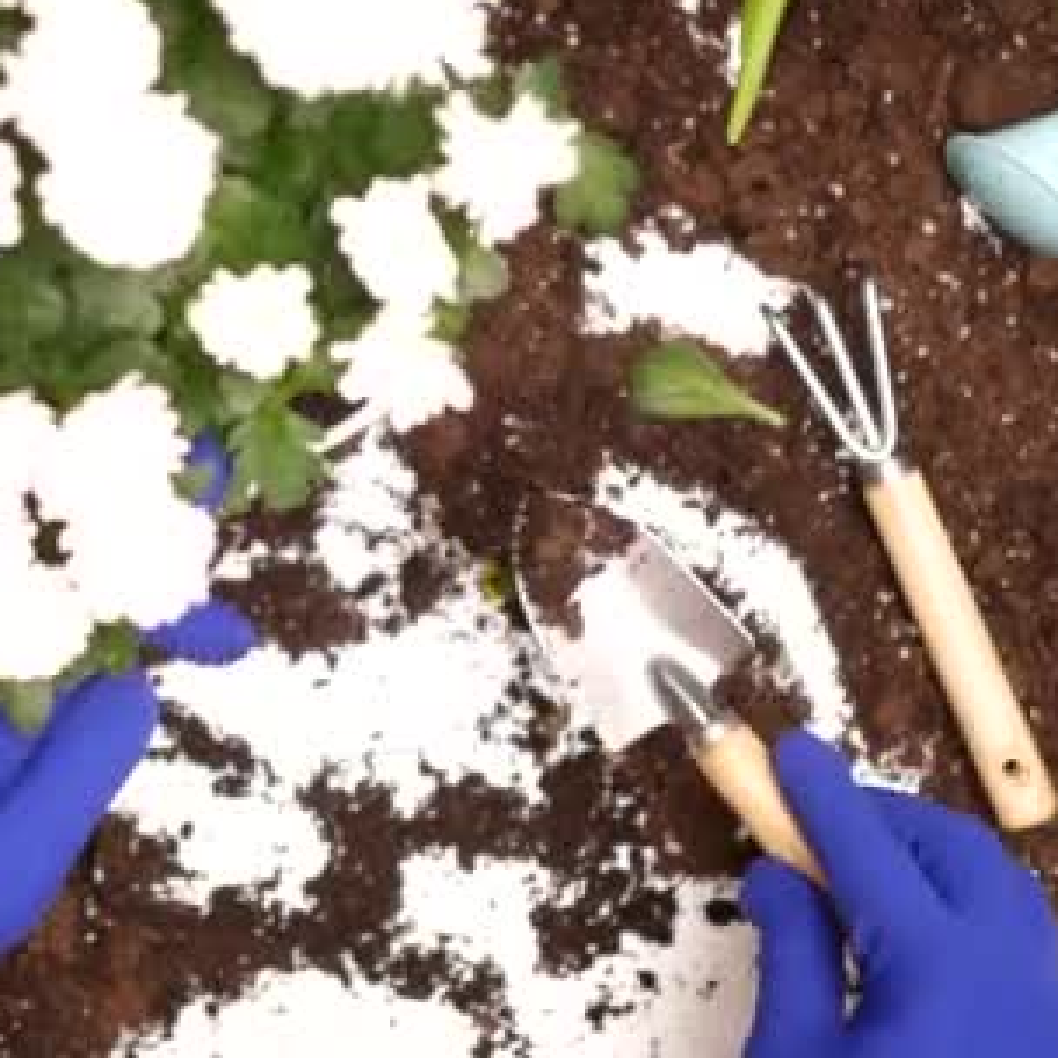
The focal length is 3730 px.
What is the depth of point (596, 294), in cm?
137.3
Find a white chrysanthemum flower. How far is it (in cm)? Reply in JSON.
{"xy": [353, 1], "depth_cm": 106.4}
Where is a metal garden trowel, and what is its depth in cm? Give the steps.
Location: (659, 666)
Endpoints: (527, 506), (823, 882)
Apparent span = √((823 - 527)² + (882 - 506)²) = 479 px
True span ≈ 17.2 cm
Distance from the camera = focal length · true span / apparent span = 3730 · 17.2 / 479 = 133.9 cm
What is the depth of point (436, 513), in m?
1.365
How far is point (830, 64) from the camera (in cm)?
137.3
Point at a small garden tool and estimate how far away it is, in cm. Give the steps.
Location: (927, 569)
Endpoints: (816, 297), (1031, 826)
Apparent span = √((1031 - 816)² + (826 - 297)²) = 571 px
True span ≈ 20.6 cm
Distance from the camera = focal length · true span / apparent span = 3730 · 20.6 / 571 = 134.6 cm
